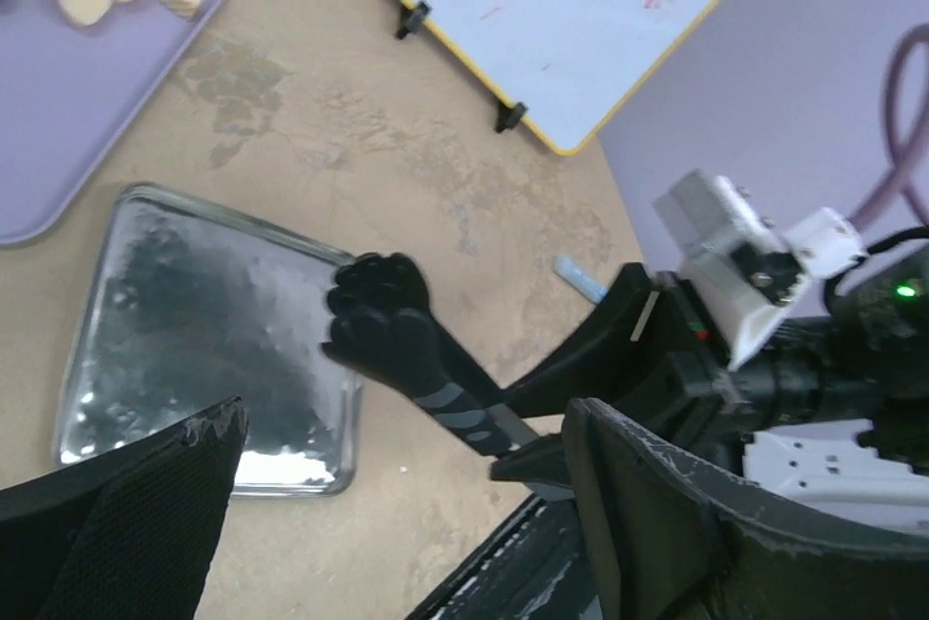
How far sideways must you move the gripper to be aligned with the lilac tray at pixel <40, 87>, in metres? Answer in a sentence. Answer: For the fingers to line up with the lilac tray at pixel <40, 87>, the hand should shift 0.235 m to the left.
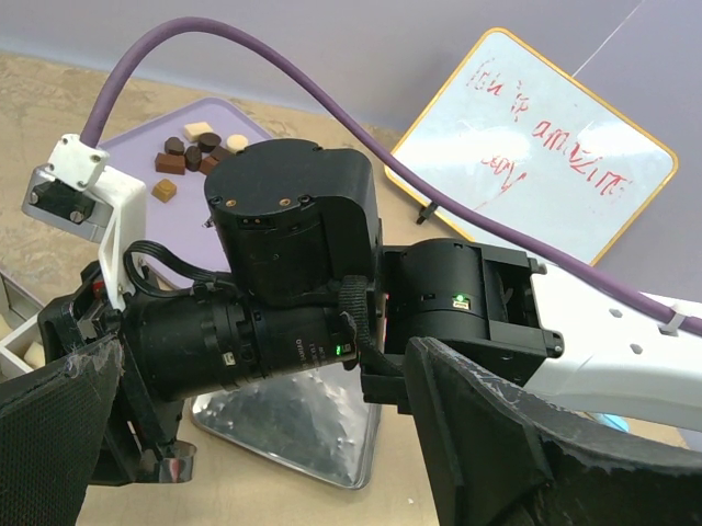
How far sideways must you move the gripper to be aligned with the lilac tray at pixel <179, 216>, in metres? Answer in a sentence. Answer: For the fingers to line up with the lilac tray at pixel <179, 216>, the hand should shift 0.130 m to the left.
